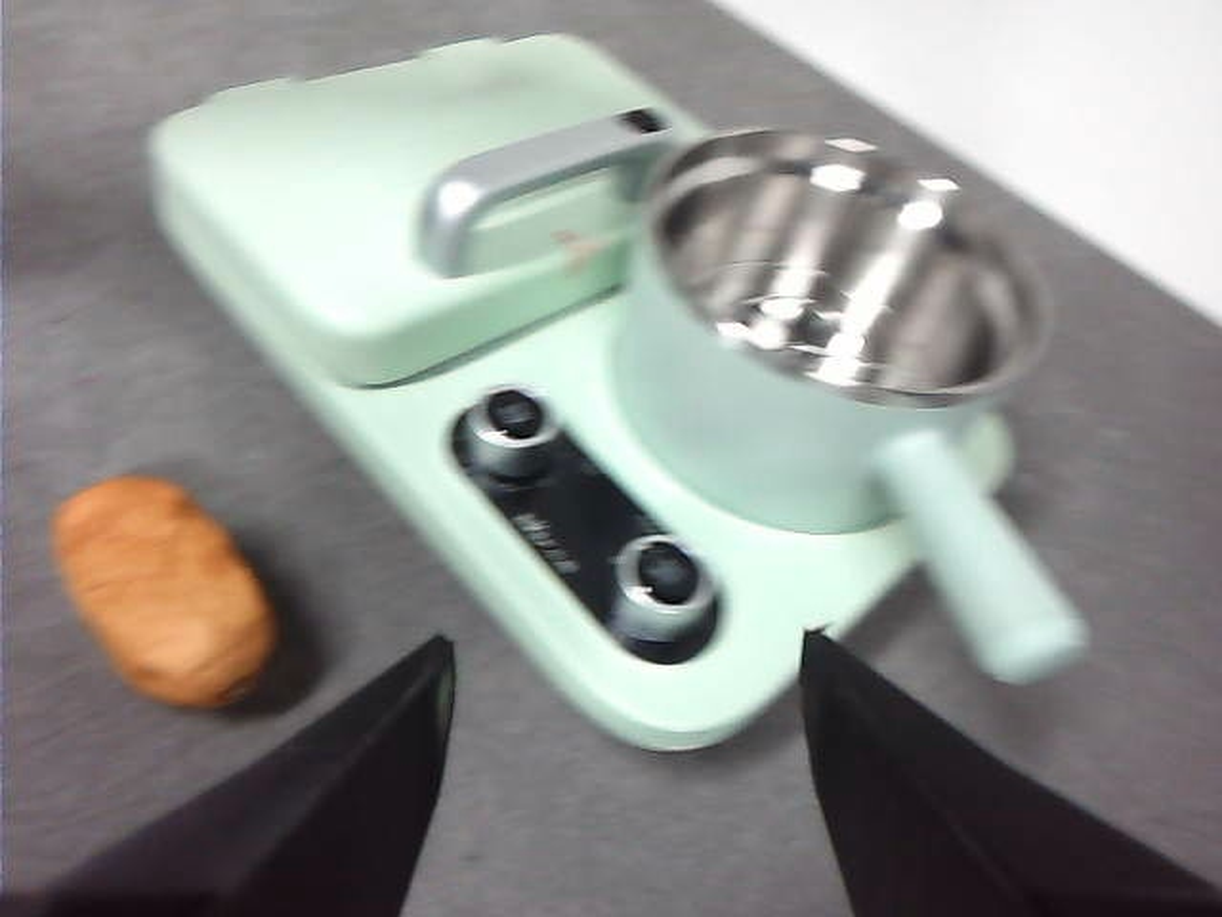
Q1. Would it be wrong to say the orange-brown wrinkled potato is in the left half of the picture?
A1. no

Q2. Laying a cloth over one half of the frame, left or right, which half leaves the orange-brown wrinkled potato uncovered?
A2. right

